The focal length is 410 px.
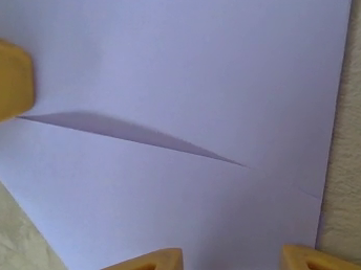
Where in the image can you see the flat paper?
(171,5)

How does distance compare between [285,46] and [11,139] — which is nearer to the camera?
[285,46]

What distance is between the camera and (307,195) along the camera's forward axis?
8.4 cm

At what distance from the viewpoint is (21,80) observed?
0.112 metres

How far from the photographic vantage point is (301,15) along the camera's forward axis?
7.4 cm

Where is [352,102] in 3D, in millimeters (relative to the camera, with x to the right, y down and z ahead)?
(32, -6, 73)

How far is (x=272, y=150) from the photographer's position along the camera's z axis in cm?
8.6

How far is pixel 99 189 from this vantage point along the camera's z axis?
129 millimetres

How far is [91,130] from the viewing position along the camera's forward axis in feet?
0.407

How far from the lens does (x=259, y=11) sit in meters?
0.080

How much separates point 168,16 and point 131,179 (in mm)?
47

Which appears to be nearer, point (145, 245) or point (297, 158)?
point (297, 158)

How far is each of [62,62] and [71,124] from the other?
0.061 feet

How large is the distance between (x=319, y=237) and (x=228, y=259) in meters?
0.026

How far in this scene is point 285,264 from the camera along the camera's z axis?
0.274 ft

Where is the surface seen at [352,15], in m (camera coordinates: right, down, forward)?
(0.030, -0.021, 0.068)

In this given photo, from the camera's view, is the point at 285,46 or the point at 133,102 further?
the point at 133,102

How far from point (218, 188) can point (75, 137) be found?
0.172ft
